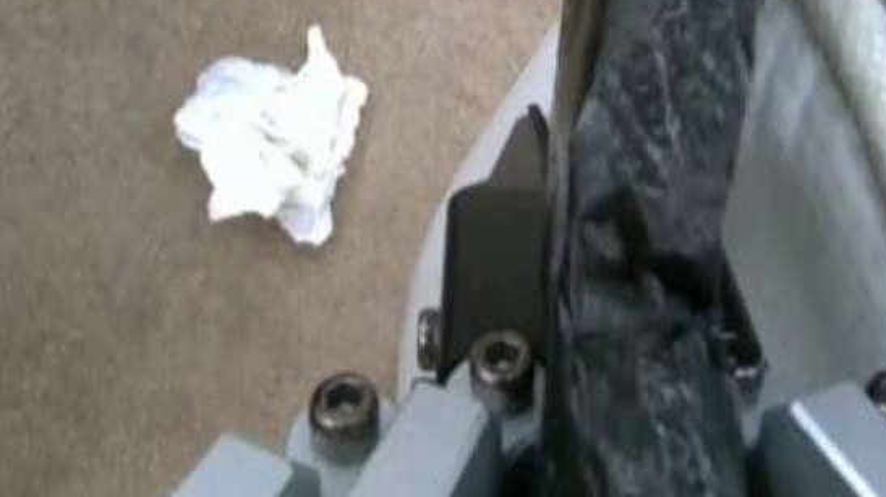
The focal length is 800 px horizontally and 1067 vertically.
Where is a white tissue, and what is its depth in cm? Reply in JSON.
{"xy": [274, 130], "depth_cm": 43.5}
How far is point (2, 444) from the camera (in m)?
0.37
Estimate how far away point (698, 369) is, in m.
0.08
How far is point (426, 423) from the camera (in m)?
0.09
